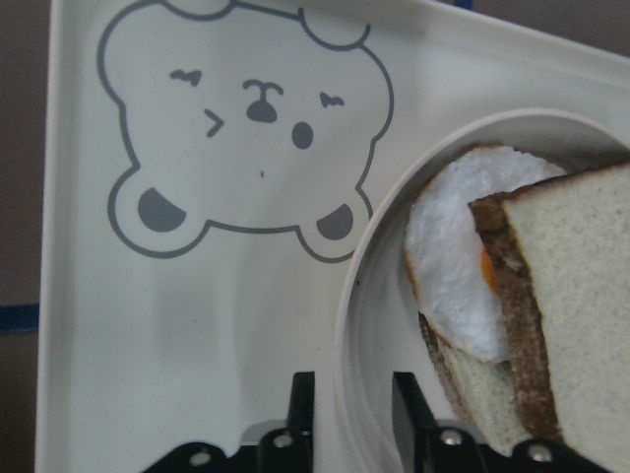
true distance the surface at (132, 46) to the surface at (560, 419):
20.9 centimetres.
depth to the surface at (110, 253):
16.4 centimetres.
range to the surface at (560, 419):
17.3 centimetres.
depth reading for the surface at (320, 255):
19.3 centimetres.
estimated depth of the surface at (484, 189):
18.0 centimetres.
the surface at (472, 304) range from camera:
18.2 centimetres.
